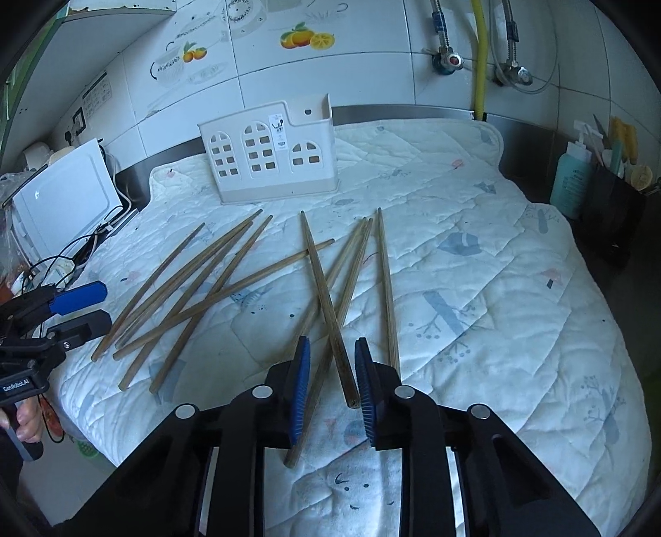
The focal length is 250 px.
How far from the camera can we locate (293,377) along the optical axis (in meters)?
0.087

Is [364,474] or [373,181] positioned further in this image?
[373,181]

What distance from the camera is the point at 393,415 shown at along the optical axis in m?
0.070

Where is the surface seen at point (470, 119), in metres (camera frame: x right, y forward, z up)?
(0.248, 0.330, 0.284)

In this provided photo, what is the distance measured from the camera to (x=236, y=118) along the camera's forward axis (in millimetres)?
271

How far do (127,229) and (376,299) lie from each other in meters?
0.516

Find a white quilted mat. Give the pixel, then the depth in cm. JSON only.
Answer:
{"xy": [475, 289], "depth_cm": 17.5}

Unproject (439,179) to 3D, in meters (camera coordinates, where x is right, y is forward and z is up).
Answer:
(0.170, 0.346, 0.157)

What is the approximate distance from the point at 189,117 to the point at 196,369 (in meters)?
0.553

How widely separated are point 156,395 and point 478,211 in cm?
36.8

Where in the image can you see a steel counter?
[533,136]

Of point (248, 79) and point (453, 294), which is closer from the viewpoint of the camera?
point (453, 294)

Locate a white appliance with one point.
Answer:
[62,198]

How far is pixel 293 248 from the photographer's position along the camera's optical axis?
9.80 inches

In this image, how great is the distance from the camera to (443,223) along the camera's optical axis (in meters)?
0.250

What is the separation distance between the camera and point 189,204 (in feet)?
1.348

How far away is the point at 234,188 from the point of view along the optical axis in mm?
352

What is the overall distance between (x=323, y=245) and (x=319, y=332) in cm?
10.2

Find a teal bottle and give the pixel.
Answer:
(572, 182)

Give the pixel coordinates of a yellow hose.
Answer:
(479,54)

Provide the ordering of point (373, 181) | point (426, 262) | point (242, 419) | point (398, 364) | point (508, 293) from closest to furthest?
point (242, 419), point (398, 364), point (508, 293), point (426, 262), point (373, 181)

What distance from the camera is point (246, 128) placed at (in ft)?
0.925
